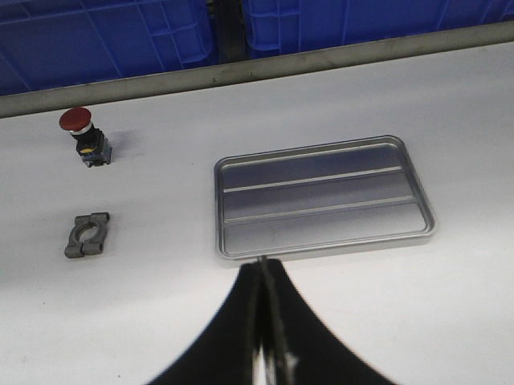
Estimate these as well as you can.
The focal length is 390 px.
Work out how far left or right the tray at column 352, row 192 is from the claw. Reply in plain English.
Measured left/right from the fingertips, the tray at column 352, row 192 sits 4 in to the right.

